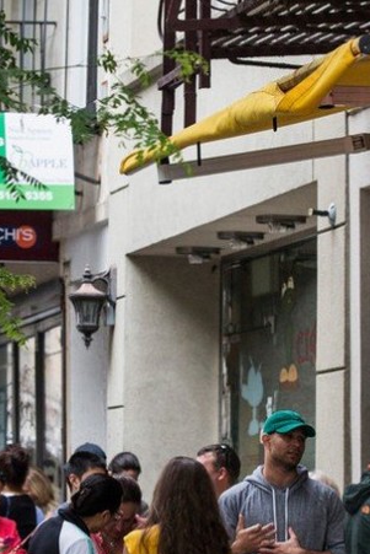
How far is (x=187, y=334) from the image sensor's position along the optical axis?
16.7 meters

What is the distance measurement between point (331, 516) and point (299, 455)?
0.35 metres

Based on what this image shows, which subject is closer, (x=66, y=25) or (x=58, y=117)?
(x=58, y=117)

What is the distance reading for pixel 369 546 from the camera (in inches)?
357

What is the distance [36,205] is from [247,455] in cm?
255

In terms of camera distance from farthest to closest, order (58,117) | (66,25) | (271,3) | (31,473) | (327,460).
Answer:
(66,25) > (31,473) > (327,460) > (271,3) > (58,117)

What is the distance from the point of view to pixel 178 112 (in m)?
14.8

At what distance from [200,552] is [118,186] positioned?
25.6 ft

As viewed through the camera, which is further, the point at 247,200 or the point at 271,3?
the point at 247,200

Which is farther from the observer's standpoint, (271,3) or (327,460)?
(327,460)

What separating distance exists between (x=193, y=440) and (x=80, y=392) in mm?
2051

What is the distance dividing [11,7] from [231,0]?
807cm

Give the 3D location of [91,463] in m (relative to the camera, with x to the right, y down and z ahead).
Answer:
(-0.51, 1.02, 11.58)

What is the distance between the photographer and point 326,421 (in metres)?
11.9

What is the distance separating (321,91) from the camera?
338 inches

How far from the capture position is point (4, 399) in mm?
22697

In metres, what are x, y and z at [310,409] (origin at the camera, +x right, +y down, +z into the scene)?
(0.83, 0.88, 14.04)

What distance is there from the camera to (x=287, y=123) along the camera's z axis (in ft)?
30.4

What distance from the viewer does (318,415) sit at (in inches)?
475

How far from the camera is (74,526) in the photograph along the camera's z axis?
9466mm

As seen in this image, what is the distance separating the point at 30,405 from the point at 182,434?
15.7ft

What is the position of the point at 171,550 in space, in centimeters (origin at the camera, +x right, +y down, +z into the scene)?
(-6, 120, 925)

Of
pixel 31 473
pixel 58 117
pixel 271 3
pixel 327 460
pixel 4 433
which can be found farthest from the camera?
pixel 4 433
